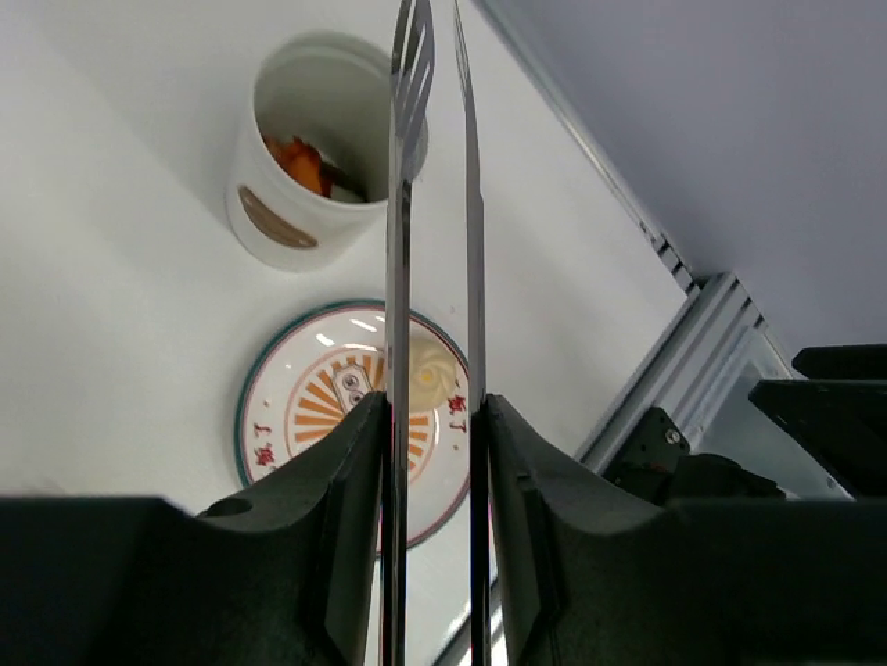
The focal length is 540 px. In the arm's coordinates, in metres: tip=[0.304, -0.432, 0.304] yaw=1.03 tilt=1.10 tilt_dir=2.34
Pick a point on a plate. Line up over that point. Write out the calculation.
Plate: at (322, 364)
Spot straight below the gripper: (270, 419)
Gap right in the picture ≈ 0.037 m
Gap up in the picture ≈ 0.043 m
Picture right, in the arm's axes = (cos(yaw), sin(yaw)) = (cos(1.03), sin(1.03)) = (0.515, 0.857)
Picture up, in the arm's axes = (-sin(yaw), cos(yaw)) = (-0.857, 0.515)
Move = gap right × picture right + gap up × picture up = 0.037 × (0.515, 0.857) + 0.043 × (-0.857, 0.515) = (-0.018, 0.054) m
Target = tip + move = (0.304, -0.432) + (-0.018, 0.054) = (0.286, -0.378) m
Length of the move = √((-0.018)² + 0.054²) = 0.057 m
Lined up before the move (within 0.02 m)? 0.057 ≥ 0.02, so no
